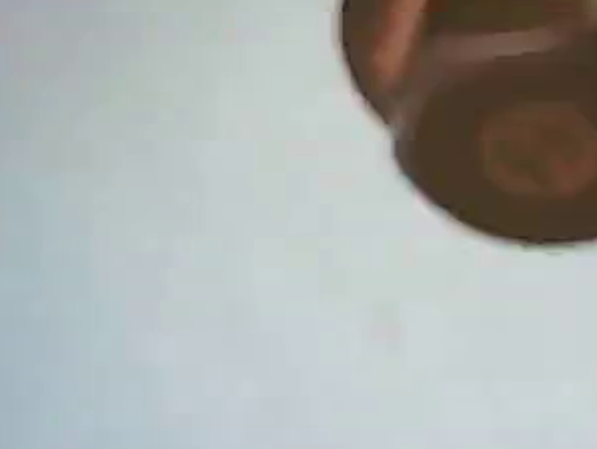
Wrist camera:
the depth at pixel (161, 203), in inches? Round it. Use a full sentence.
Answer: Seen from the camera, pixel (161, 203) lies at a depth of 10 inches.
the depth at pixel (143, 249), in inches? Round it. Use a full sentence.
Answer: Seen from the camera, pixel (143, 249) lies at a depth of 10 inches.
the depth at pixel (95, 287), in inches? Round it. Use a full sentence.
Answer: Seen from the camera, pixel (95, 287) lies at a depth of 10 inches.
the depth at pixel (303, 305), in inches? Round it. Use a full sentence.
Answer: Seen from the camera, pixel (303, 305) lies at a depth of 10 inches.
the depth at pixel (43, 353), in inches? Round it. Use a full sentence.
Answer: Seen from the camera, pixel (43, 353) lies at a depth of 10 inches.
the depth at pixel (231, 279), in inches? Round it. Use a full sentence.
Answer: Seen from the camera, pixel (231, 279) lies at a depth of 10 inches.
